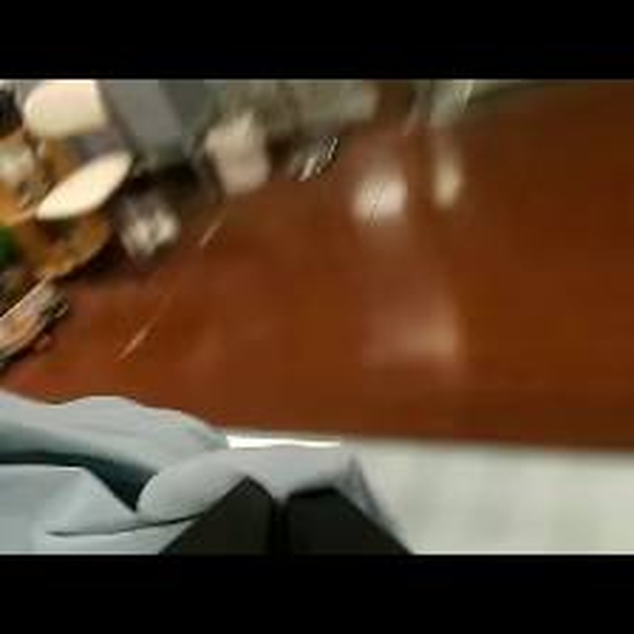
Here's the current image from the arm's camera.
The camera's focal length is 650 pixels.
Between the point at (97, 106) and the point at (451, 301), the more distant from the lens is the point at (97, 106).
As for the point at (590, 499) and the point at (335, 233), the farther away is the point at (335, 233).
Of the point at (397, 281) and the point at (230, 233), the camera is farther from the point at (230, 233).
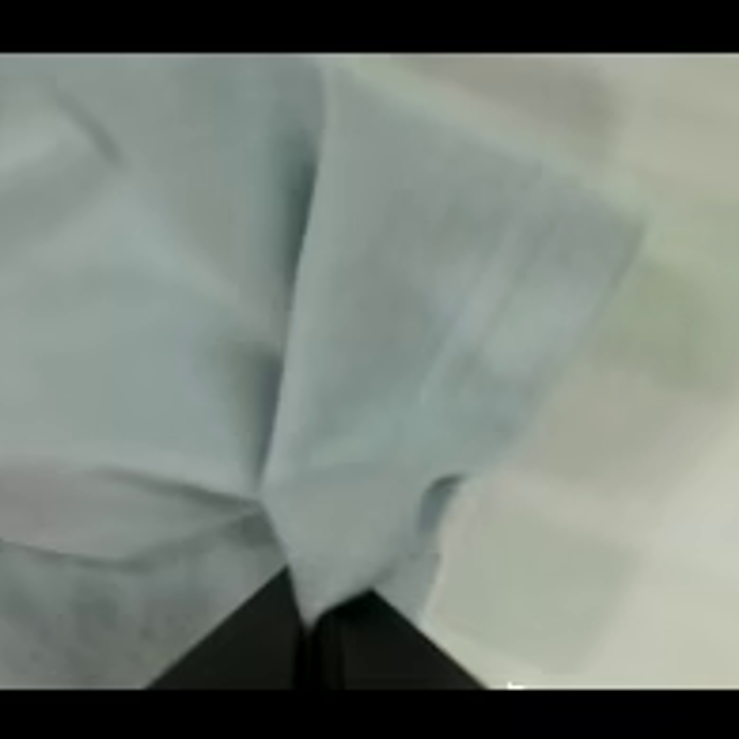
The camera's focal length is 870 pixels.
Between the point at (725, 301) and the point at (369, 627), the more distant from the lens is the point at (725, 301).
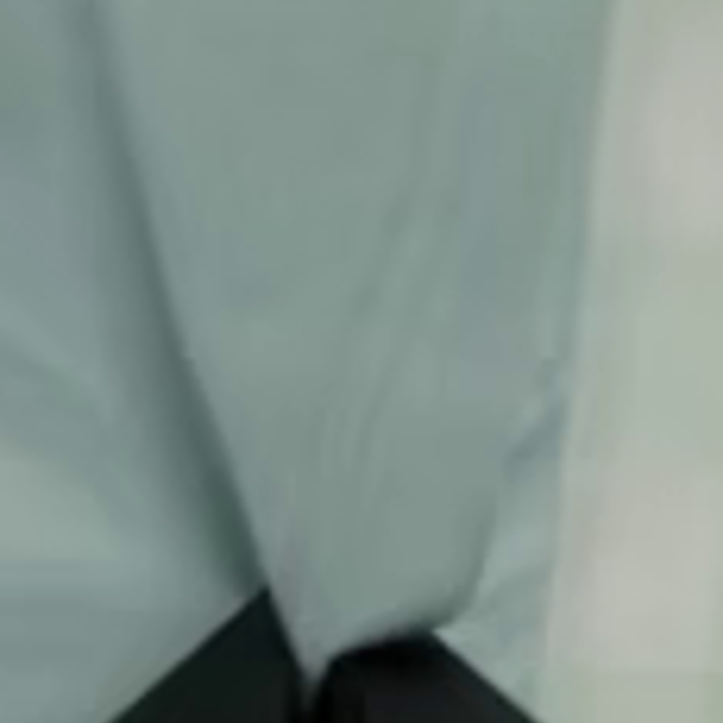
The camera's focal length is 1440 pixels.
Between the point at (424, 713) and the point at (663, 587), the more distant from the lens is the point at (663, 587).
